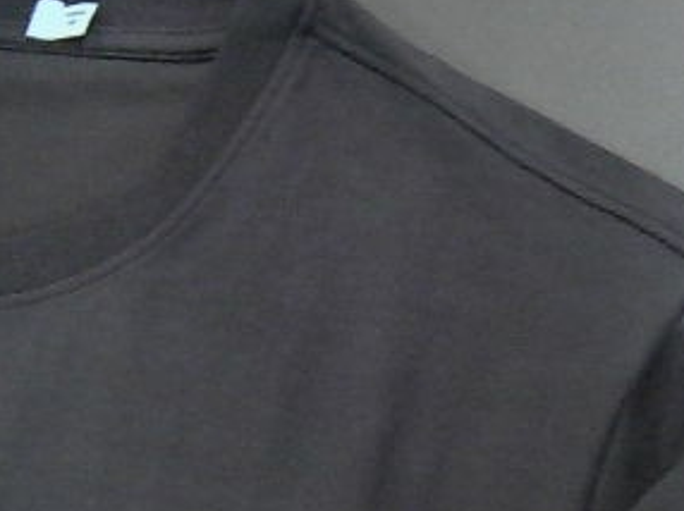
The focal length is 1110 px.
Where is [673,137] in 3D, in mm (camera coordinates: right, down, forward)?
(84, -30, 281)

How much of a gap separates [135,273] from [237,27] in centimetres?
7.5

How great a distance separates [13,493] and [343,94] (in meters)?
0.135

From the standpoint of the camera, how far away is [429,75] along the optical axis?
0.299 meters

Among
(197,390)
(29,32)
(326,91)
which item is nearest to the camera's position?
(197,390)

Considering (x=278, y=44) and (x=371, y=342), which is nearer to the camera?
(x=371, y=342)

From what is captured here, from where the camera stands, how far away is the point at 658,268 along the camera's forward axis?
270 mm

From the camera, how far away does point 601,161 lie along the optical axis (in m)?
0.283

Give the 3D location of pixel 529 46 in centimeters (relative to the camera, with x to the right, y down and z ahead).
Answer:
(5.0, -5.5, 29.8)

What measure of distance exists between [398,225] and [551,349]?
51 mm

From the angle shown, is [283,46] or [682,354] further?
[283,46]

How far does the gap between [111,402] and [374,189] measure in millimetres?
87

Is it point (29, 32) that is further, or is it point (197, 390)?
point (29, 32)

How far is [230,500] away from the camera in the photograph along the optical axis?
0.268 m

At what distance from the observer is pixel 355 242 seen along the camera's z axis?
0.287 m

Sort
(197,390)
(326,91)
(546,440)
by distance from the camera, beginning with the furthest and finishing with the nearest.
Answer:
(326,91), (197,390), (546,440)

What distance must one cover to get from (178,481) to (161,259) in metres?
0.060

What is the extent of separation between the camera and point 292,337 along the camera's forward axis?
280mm

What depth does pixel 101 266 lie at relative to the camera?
297 mm

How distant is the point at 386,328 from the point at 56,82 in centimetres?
12.1

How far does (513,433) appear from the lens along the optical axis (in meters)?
0.262

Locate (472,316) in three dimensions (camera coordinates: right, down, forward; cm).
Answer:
(3.2, 1.5, 27.4)

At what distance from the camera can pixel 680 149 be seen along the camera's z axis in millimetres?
280
